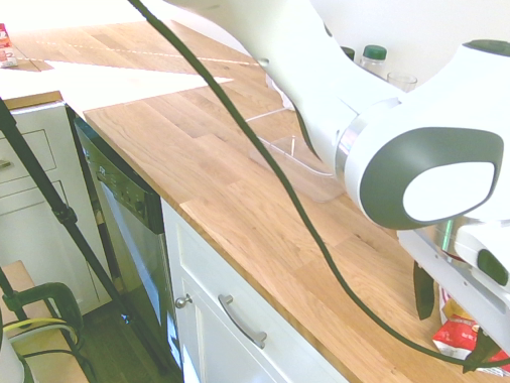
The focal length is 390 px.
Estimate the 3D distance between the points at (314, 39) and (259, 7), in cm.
6.3
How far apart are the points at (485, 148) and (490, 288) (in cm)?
16.0
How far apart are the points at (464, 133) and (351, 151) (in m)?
0.078
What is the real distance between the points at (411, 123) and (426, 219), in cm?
6.9
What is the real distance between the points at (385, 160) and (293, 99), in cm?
12.2
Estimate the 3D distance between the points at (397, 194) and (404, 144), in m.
0.034
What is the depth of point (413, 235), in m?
0.460
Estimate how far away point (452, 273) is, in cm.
40.9
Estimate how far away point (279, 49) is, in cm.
30.7
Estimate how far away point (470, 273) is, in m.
0.385
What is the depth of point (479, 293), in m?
0.376
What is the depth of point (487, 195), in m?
0.286
